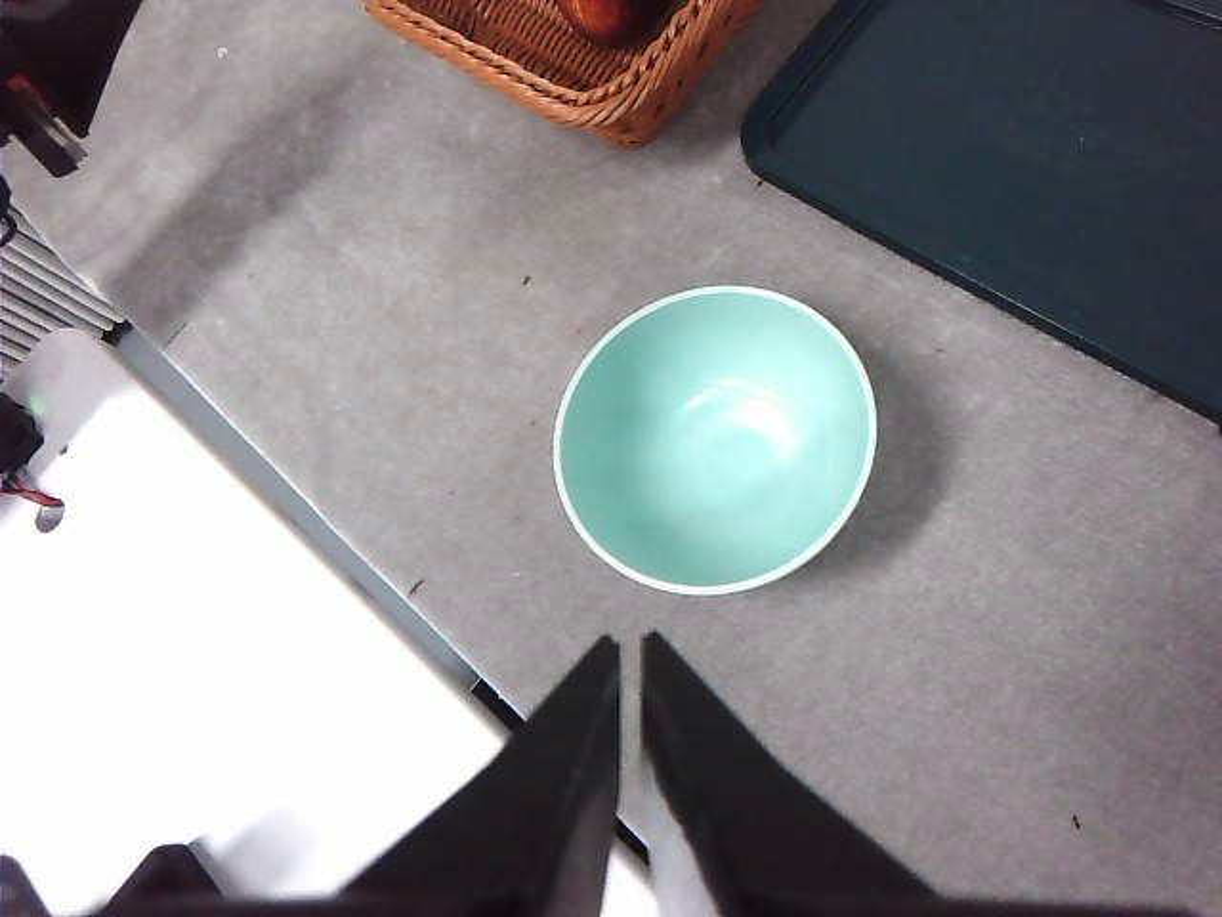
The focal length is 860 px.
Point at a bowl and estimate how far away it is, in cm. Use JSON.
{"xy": [716, 440], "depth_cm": 37.2}
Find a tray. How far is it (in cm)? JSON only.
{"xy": [1030, 151], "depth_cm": 36.9}
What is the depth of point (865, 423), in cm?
30.6
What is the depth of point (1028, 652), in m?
0.312
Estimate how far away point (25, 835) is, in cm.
40.7
